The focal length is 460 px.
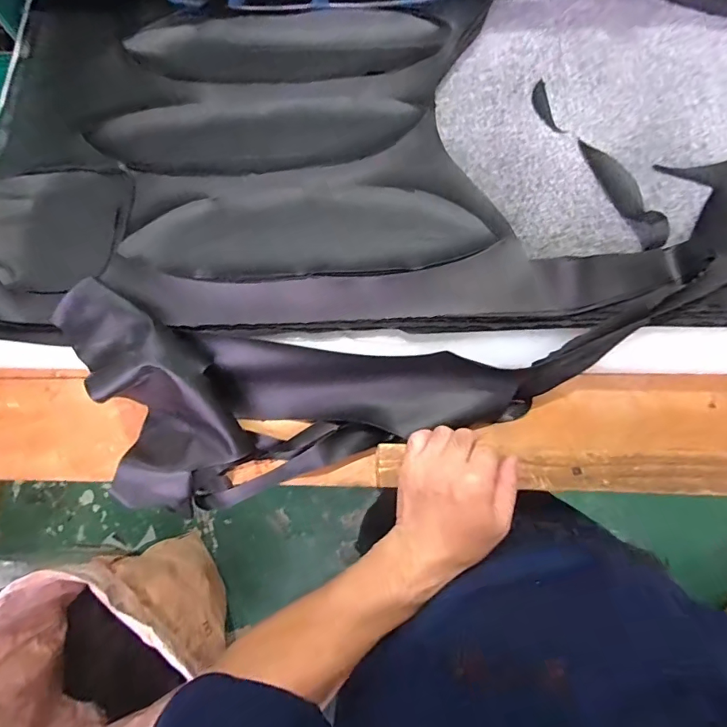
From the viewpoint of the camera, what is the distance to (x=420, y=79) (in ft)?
1.585

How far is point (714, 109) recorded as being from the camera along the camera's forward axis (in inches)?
20.17

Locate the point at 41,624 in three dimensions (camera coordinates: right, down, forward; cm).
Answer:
(-65.7, 53.2, 90.5)

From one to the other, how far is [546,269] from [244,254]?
0.278m

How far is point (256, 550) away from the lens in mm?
1364

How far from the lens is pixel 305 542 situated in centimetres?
138.8

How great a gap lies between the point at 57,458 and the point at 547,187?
0.579 meters

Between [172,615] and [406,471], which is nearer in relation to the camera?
[406,471]

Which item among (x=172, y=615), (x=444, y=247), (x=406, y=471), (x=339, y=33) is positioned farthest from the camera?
(x=172, y=615)

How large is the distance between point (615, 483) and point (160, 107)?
0.590 m

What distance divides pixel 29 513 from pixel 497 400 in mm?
1494

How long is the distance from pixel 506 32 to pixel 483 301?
1.188ft

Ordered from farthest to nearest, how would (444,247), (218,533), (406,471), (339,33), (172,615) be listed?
(218,533), (172,615), (339,33), (444,247), (406,471)

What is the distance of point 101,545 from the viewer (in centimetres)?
138.1

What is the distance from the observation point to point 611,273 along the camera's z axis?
42.2 centimetres

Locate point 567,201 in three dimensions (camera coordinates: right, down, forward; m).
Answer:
(0.212, -0.169, 0.484)

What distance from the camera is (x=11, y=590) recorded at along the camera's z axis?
72.6 cm

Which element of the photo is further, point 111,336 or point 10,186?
point 10,186

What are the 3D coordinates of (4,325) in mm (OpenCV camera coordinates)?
(-341, -36, 421)

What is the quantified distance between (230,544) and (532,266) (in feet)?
4.106

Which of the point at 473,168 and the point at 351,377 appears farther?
the point at 473,168

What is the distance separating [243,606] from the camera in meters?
1.308

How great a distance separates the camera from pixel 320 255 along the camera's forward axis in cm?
43.4
